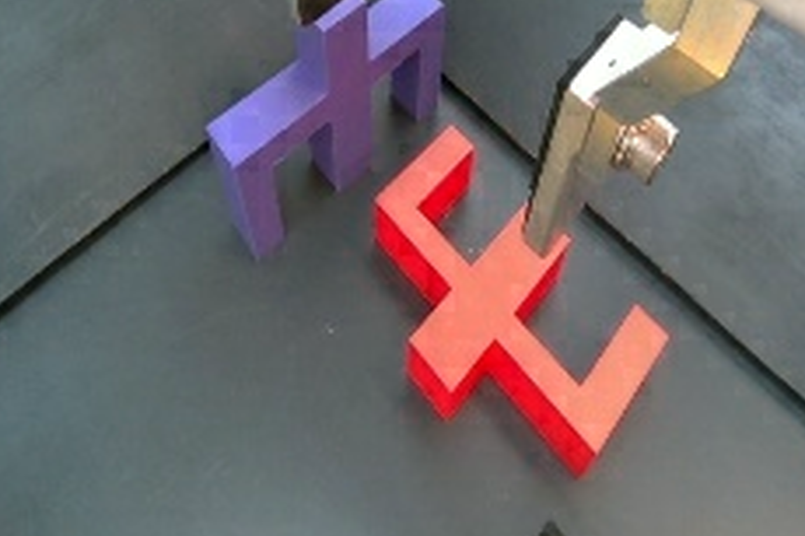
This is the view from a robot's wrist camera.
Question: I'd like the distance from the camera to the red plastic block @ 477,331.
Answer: About 0.286 meters

